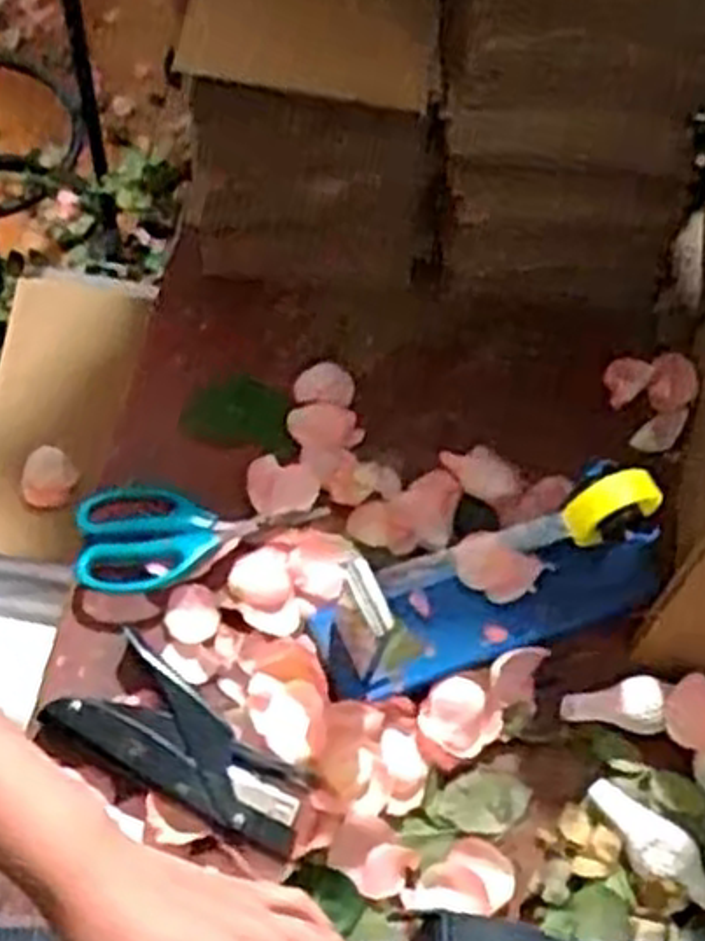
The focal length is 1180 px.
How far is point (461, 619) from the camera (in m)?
0.613
